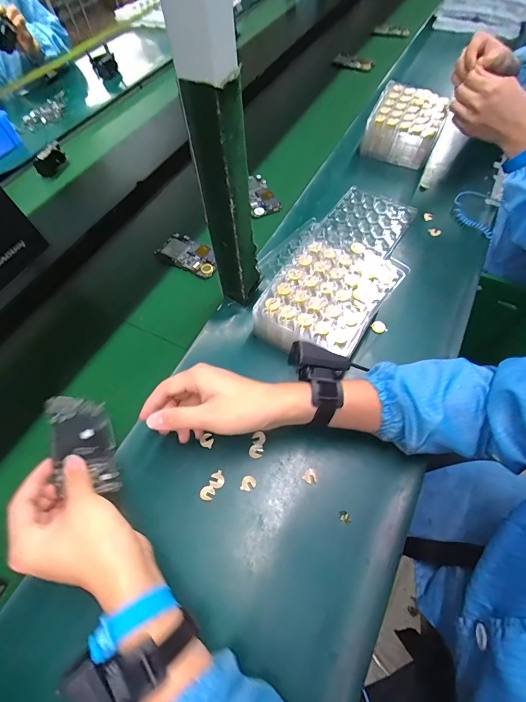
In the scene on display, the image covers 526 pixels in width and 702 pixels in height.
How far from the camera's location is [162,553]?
375mm

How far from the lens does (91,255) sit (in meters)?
0.595

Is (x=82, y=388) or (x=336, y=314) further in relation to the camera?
(x=82, y=388)

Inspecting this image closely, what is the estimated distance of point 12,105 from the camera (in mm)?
1040

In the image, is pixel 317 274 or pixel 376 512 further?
pixel 317 274

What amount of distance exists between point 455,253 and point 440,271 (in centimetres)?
3.9

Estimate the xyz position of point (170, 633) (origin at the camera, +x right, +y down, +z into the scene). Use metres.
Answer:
(-0.076, 0.231, 0.276)

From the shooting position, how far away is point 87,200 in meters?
0.807

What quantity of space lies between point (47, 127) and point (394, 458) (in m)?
1.192

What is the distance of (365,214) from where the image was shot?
64.9 cm

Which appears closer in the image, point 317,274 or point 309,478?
point 309,478

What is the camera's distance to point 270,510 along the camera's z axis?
1.320 feet

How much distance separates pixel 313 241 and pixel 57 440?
16.82 inches

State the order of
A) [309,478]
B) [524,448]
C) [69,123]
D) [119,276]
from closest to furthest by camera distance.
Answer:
1. [524,448]
2. [309,478]
3. [119,276]
4. [69,123]

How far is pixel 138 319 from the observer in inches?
21.60

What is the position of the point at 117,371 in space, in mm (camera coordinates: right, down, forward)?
(-224, 32, 519)

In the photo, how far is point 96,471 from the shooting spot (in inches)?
14.50

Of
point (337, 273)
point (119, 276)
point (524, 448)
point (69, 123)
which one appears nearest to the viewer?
point (524, 448)

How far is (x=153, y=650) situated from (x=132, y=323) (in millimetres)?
417

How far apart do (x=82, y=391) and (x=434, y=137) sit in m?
0.790

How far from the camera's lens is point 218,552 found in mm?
380

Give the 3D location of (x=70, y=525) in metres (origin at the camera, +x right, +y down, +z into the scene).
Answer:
(-0.165, 0.150, 0.290)

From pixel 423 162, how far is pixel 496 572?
2.394 feet
